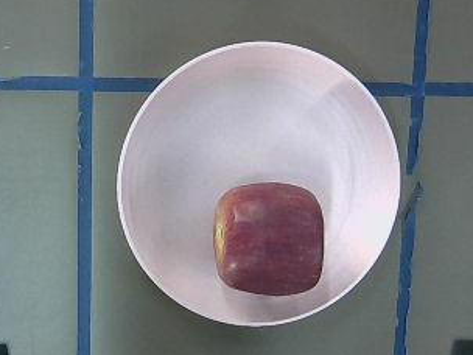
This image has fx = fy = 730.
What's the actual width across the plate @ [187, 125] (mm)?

195 millimetres or so.

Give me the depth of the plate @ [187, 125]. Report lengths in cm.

Around 50.6 centimetres.

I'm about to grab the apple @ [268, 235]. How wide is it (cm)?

Best guess: 6.9 centimetres.

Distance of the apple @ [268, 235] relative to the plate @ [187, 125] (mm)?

Straight line: 105 millimetres.

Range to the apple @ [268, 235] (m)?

0.447 metres from the camera.

